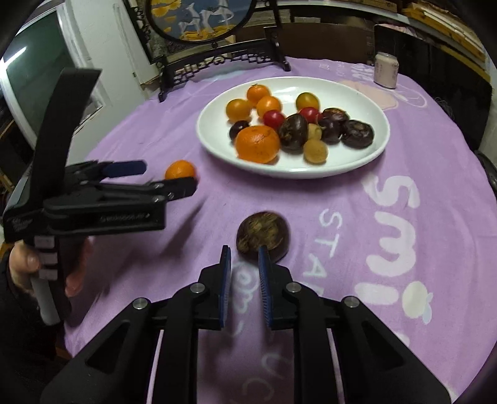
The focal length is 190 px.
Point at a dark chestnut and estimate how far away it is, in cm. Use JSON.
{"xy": [359, 134], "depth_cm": 17.8}
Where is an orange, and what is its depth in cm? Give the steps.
Position in the image: (256, 143)
Opposite edges: (234, 144), (279, 144)
Apparent size = 279 - 234 = 45 px
Actual size: about 4.5 cm
Distance from the camera = focal length * actual size / apparent size = 190 * 4.5 / 45 = 19.0 cm
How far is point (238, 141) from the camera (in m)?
0.187
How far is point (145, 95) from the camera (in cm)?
118.8
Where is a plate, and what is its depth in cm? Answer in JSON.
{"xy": [213, 125], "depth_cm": 24.9}
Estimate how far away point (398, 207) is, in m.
0.144
